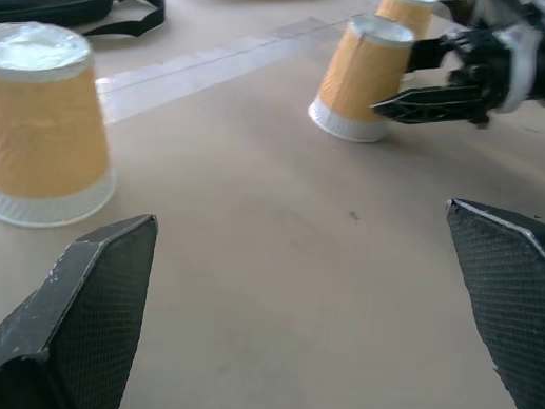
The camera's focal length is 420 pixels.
<question>What is the distance between the camera and the spot at pixel (540, 355) in centimeters? Number only.</question>
<answer>7.0</answer>
<question>How far away from the viewer does the spot at pixel (455, 41) sit in centimeters? Number only.</question>
<answer>32.5</answer>
<question>How much farther into the scene does the spot at pixel (514, 167) lie than the spot at pixel (524, 285) in centimeters? Number only.</question>
<answer>29.8</answer>
<question>Which would the camera see as farther away: the spot at pixel (541, 341) or the spot at pixel (335, 182)?</question>
<answer>spot at pixel (335, 182)</answer>
